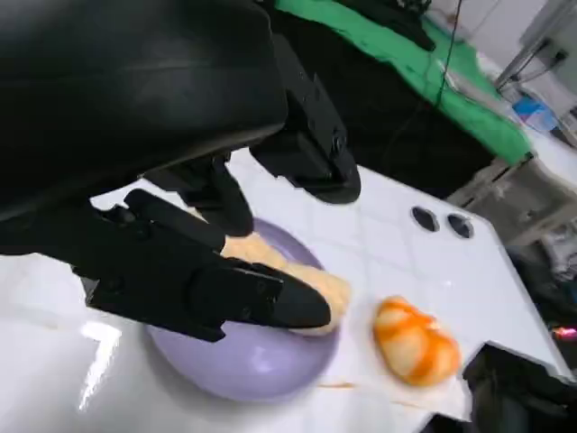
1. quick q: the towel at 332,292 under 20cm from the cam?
No
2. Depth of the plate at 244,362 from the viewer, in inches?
About 12.4in
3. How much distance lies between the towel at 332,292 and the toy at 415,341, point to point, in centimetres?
About 10.5cm
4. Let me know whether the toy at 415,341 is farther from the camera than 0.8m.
No
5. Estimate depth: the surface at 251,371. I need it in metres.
About 0.313m
